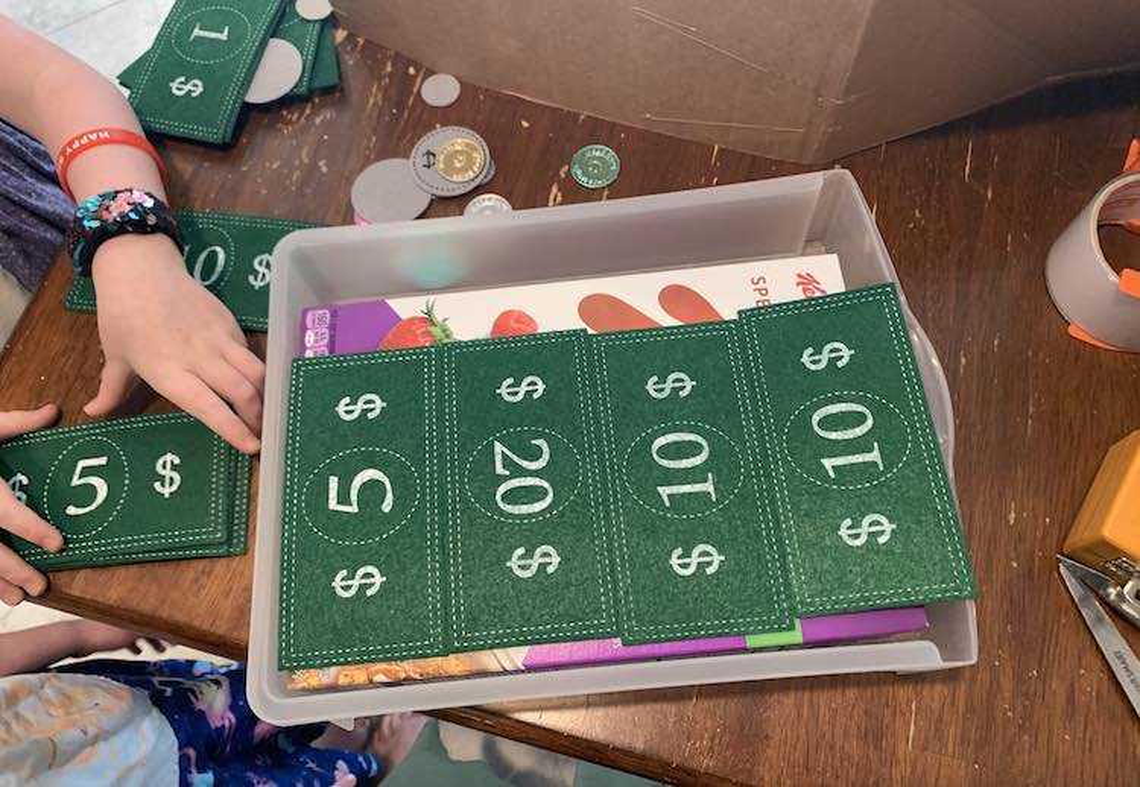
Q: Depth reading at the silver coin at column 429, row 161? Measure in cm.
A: about 58.5 cm
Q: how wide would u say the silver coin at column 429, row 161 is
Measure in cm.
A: about 4.1 cm
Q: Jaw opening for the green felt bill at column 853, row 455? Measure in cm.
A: about 7.1 cm
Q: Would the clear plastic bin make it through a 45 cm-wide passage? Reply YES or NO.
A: YES
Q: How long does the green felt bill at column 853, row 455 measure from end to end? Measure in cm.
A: about 13.2 cm
